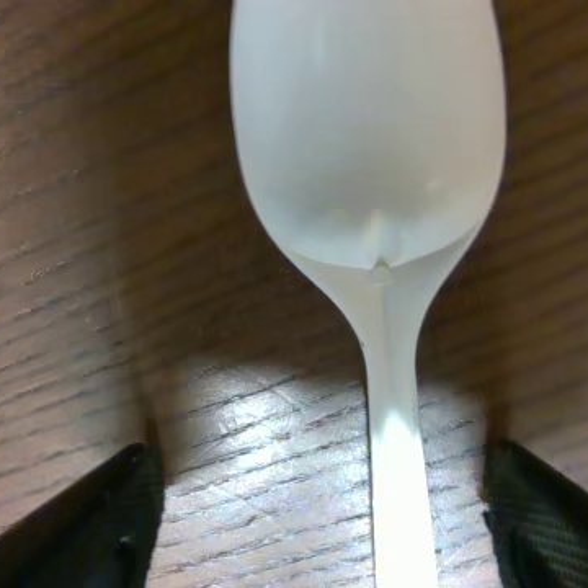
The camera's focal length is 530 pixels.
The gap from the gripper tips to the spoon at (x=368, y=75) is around 6.8 centimeters.
